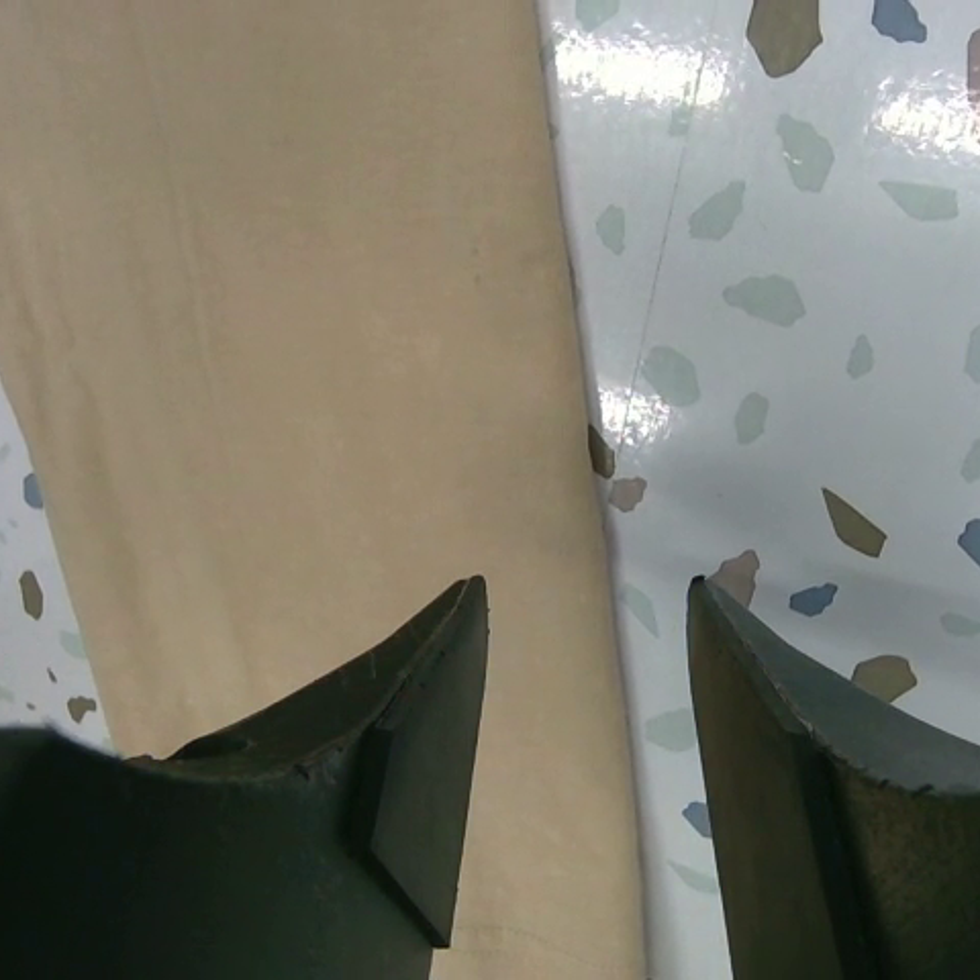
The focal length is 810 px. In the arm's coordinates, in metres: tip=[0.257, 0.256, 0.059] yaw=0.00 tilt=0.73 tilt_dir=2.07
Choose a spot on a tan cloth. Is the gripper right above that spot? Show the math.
Tan cloth: at (260, 233)
Spot straight below the gripper: (666, 531)
Gap right in the image ~ -0.113 m
Gap up in the image ~ 0.070 m
Image right, in the arm's axes = (cos(yaw), sin(yaw)) = (cos(0.00), sin(0.00)) = (1.000, 0.000)
Image up, in the arm's axes = (-sin(yaw), cos(yaw)) = (0.000, 1.000)
Move = gap right * image right + gap up * image up = -0.113 * (1.000, 0.000) + 0.070 * (0.000, 1.000) = (-0.113, 0.070) m
Goal = tip + move = (0.257, 0.256) + (-0.113, 0.070) = (0.144, 0.326) m
Length of the move = sqrt((-0.113)**2 + 0.070**2) = 0.133 m
Lined up (within 0.02 m)? 0.133 >= 0.02, so no
